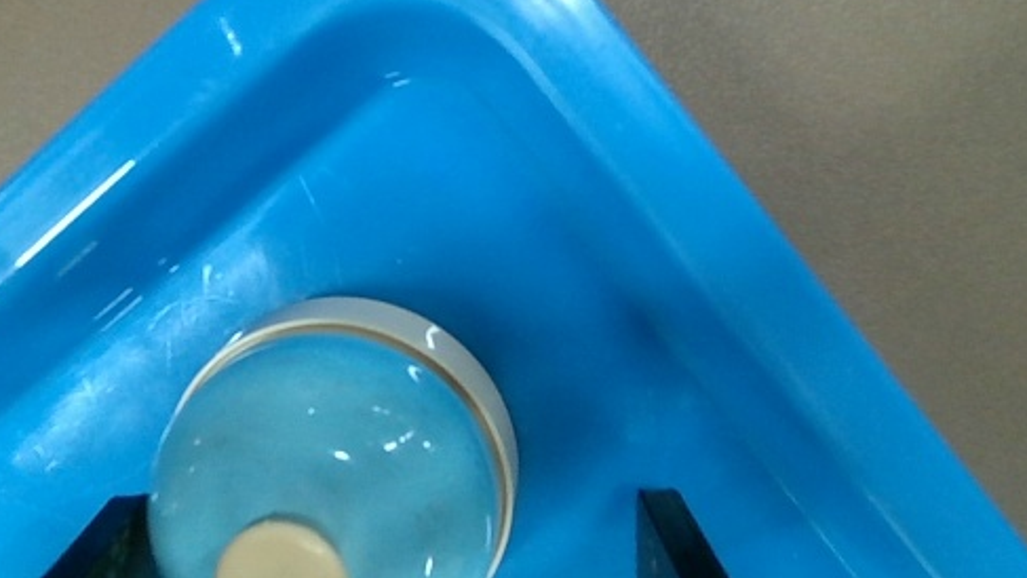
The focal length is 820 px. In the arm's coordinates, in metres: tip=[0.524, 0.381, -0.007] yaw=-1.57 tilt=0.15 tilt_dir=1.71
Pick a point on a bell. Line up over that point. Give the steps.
Bell: at (334, 513)
Spot straight below the gripper: (395, 507)
Error right in the picture ≈ 0.000 m
Error up in the picture ≈ 0.021 m
Picture right, in the arm's axes = (cos(yaw), sin(yaw)) = (cos(-1.57), sin(-1.57)) = (0.001, -1.000)
Picture up, in the arm's axes = (-sin(yaw), cos(yaw)) = (1.000, 0.001)
Move = error right · picture right + error up · picture up = 0.000 · (0.001, -1.000) + 0.021 · (1.000, 0.001) = (0.021, 0.000) m
New position = tip + move = (0.524, 0.381) + (0.021, 0.000) = (0.545, 0.381) m
Distance to move = √(0.021² + 0.000²) = 0.021 m
Lined up before the move (within 0.02 m)? 0.021 ≥ 0.02, so no
